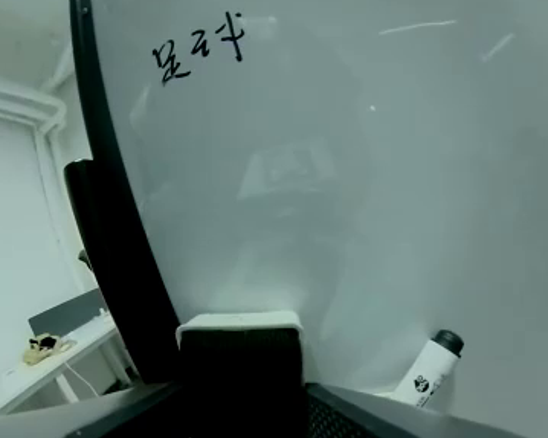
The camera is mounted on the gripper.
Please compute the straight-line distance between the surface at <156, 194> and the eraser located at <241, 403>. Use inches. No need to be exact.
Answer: Estimated: 4 inches.
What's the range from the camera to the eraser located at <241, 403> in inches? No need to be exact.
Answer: Somewhere near 3 inches.
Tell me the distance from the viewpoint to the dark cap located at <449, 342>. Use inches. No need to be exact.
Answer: Somewhere near 3 inches.
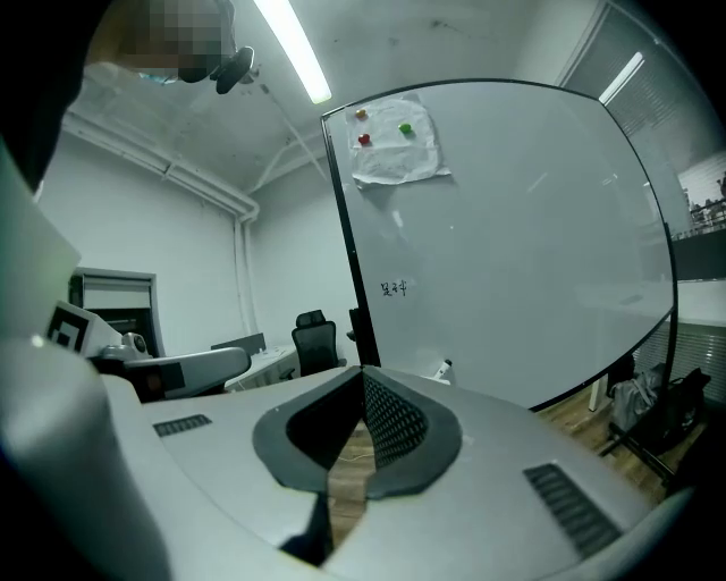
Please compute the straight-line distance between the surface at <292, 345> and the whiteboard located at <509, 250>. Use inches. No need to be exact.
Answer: Estimated: 102 inches.
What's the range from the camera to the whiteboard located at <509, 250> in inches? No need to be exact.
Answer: Somewhere near 11 inches.
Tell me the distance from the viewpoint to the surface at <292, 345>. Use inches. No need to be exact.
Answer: Somewhere near 90 inches.
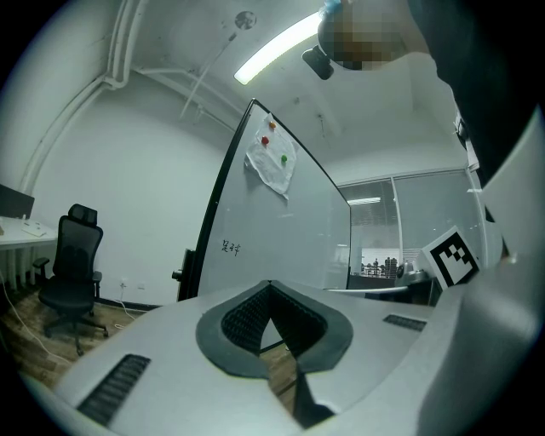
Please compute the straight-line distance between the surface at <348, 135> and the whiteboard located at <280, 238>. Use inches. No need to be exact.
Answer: Estimated: 118 inches.
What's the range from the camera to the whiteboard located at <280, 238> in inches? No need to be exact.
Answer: Somewhere near 17 inches.
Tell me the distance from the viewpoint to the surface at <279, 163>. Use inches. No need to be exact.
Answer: Somewhere near 18 inches.
